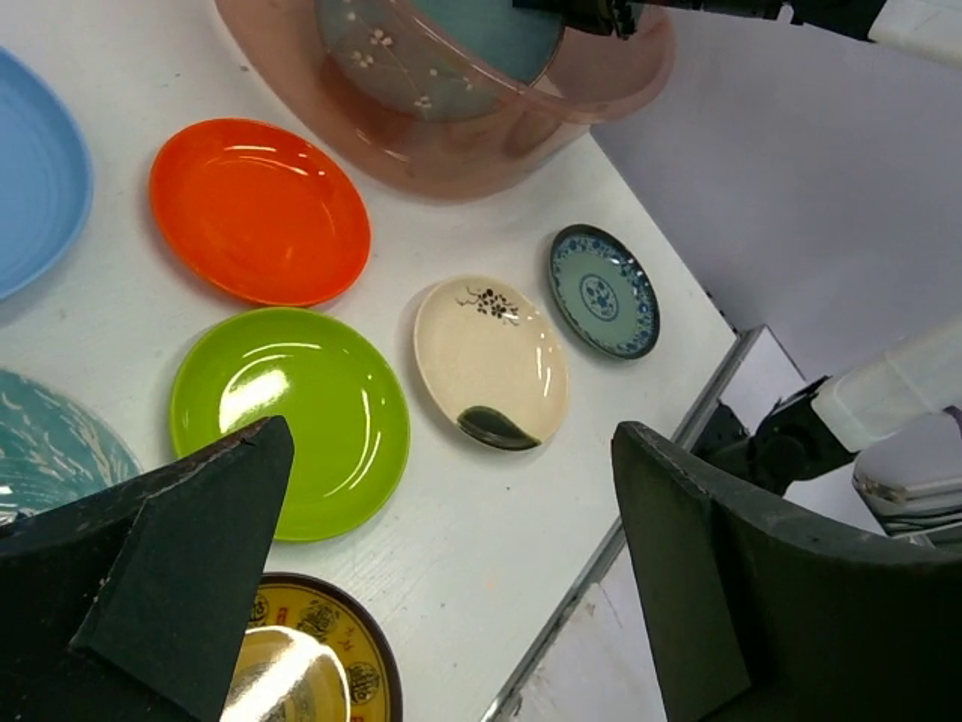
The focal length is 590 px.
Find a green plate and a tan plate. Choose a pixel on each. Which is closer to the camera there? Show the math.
Green plate: pixel (295, 364), depth ~ 38.8 cm
Tan plate: pixel (492, 364), depth ~ 49.3 cm
Compare the depths: 38.8 < 49.3
Closer to the camera: green plate
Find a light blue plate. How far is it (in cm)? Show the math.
Location: (603, 289)
Edge pixels: (562, 231), (644, 353)
Span in pixels = sqrt((644 - 562)**2 + (353 - 231)**2) = 147 px
True span ~ 15.0 cm
Distance from the camera = focal length * true span / span in pixels = 590 * 15.0 / 147 = 60.2 cm
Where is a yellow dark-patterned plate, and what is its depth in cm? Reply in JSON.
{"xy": [316, 653], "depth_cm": 33.5}
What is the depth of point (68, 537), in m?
0.074
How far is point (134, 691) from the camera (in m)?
0.084
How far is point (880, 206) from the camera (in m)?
0.642
